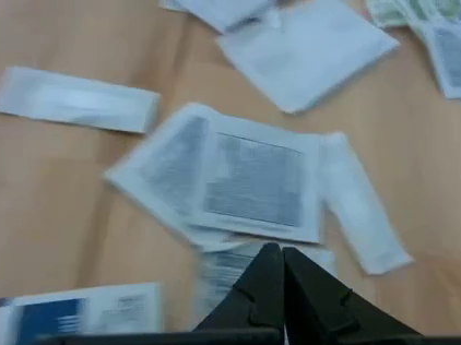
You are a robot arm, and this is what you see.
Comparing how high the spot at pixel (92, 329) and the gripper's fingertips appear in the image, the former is lower.
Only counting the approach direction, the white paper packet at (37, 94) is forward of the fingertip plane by 50 mm.
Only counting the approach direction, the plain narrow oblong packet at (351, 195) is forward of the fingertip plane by 39 mm.
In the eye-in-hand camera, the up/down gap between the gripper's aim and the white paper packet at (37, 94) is 47 mm up.
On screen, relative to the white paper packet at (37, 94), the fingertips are lower.
